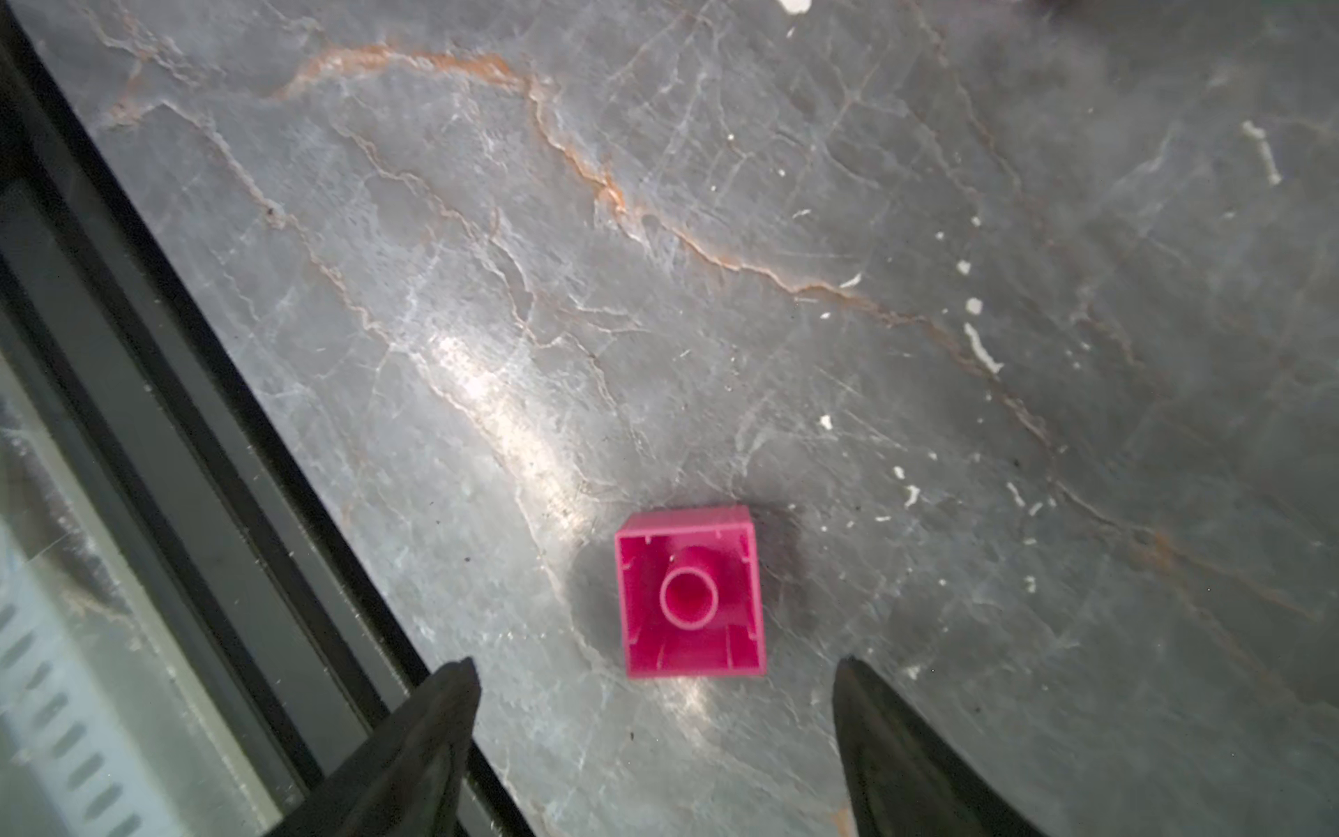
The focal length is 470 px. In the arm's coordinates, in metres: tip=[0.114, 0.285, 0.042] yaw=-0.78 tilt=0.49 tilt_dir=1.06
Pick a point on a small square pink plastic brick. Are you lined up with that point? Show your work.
Small square pink plastic brick: pixel (692, 589)
Going straight down, the gripper lands at: (668, 653)
Error right in the picture ≈ 0.005 m
Error up in the picture ≈ 0.013 m
Picture right, in the arm's axes = (cos(yaw), sin(yaw)) = (cos(-0.78), sin(-0.78)) = (0.711, -0.703)
Picture up, in the arm's axes = (-sin(yaw), cos(yaw)) = (0.703, 0.711)
Move = error right × picture right + error up × picture up = 0.005 × (0.711, -0.703) + 0.013 × (0.703, 0.711) = (0.013, 0.006) m
Target = tip + move = (0.114, 0.285) + (0.013, 0.006) = (0.127, 0.291) m
Length of the move = √(0.013² + 0.006²) = 0.014 m
Lined up (within 0.02 m)? 0.014 < 0.02, so yes
